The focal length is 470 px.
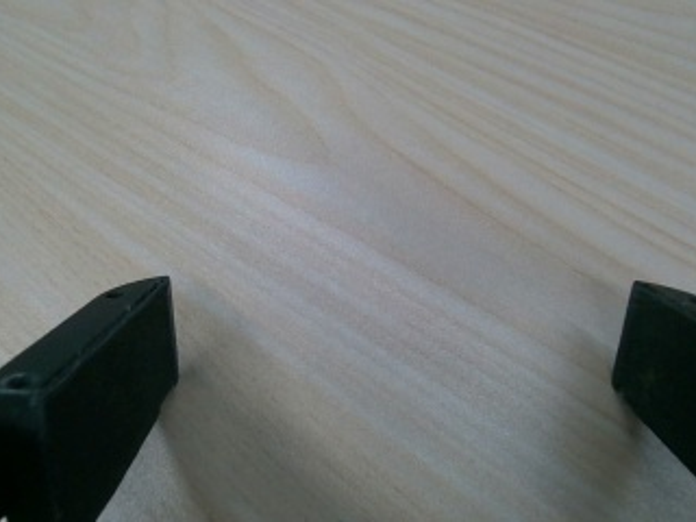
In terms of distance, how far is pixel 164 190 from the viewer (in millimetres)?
120

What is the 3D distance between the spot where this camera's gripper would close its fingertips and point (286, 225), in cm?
2.9

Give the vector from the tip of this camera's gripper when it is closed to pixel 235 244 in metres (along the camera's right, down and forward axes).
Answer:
(-0.035, -0.012, 0.000)

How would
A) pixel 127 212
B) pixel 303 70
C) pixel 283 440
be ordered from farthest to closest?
pixel 303 70 → pixel 127 212 → pixel 283 440

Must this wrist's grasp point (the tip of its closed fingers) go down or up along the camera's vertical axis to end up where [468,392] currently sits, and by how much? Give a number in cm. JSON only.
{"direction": "down", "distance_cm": 1.8}

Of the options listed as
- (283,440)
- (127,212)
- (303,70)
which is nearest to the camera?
(283,440)

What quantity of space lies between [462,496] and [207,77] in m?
0.127

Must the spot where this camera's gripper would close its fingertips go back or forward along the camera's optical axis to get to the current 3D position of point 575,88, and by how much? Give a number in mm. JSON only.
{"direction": "forward", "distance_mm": 22}

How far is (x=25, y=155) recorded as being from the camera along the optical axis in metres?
0.126

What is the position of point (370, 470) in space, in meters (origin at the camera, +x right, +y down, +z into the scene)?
(0.004, 0.040, 0.090)

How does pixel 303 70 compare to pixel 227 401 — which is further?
pixel 303 70

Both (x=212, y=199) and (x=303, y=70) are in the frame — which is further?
(x=303, y=70)

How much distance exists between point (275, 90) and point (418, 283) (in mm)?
71

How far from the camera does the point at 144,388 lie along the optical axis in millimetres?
74

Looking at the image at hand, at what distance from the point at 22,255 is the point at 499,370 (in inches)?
4.45

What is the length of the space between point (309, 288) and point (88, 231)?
57 millimetres

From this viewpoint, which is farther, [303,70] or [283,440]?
[303,70]

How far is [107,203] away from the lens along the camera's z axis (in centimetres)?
11.8

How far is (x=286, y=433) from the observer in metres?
0.093

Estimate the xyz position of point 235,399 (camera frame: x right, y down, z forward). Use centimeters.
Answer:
(-2.3, 2.8, 9.6)

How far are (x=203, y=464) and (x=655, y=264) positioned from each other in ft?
0.355

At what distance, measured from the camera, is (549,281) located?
10.8cm

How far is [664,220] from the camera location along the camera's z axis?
114 mm

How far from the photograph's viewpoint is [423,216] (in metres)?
0.116

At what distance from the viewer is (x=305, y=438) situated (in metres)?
0.093

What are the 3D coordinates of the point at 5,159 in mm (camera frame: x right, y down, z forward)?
(-92, -27, 125)

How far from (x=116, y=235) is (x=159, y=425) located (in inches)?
1.87
